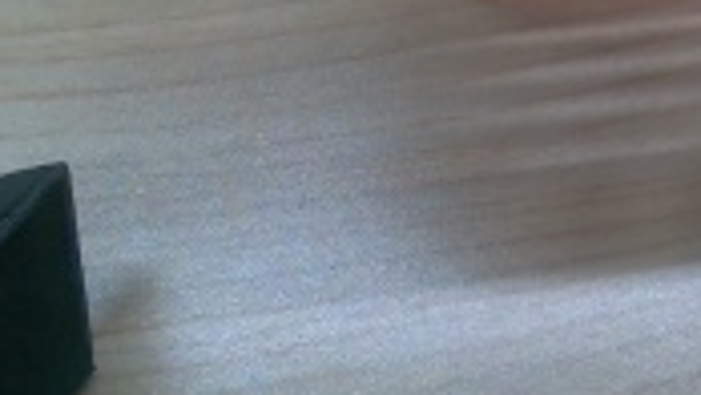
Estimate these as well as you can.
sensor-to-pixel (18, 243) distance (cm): 7.7
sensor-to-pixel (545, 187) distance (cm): 10.6
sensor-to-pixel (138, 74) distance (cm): 11.8
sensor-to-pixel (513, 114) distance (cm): 11.0
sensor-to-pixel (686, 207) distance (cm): 10.3
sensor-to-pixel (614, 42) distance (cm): 11.3
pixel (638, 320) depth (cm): 9.9
